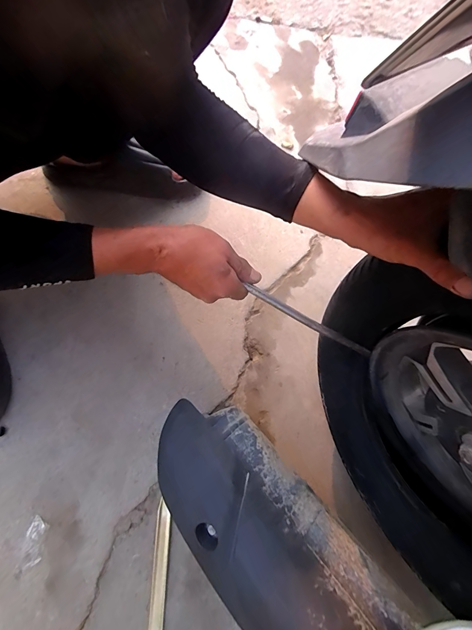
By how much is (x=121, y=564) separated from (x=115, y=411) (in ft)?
0.688

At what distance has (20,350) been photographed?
0.508 meters

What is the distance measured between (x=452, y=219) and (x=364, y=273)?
0.212 m

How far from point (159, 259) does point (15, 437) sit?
0.376m

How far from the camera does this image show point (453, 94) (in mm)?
151

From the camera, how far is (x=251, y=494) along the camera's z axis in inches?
13.41

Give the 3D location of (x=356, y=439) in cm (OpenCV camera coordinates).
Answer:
(15.9, 16.5, 41.6)

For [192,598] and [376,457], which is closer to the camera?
[376,457]

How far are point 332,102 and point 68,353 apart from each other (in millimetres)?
748

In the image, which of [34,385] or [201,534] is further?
[34,385]

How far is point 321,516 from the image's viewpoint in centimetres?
36.7

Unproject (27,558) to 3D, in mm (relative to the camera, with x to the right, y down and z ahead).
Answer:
(-286, 333, 426)

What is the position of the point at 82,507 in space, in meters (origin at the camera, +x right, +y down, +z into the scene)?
(-0.223, 0.280, 0.453)

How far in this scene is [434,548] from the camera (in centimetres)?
32.6

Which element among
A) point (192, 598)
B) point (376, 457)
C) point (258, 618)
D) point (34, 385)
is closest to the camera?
point (258, 618)

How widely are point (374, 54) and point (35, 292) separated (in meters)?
0.910

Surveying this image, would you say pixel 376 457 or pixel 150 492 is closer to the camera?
pixel 376 457

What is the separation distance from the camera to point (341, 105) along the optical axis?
71.8 centimetres

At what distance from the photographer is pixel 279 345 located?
0.551 m

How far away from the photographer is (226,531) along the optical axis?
31.6 cm

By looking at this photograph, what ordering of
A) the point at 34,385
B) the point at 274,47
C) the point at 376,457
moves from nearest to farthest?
the point at 376,457
the point at 34,385
the point at 274,47

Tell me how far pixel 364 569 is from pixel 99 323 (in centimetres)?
49.2

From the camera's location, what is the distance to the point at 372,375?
41.0 cm
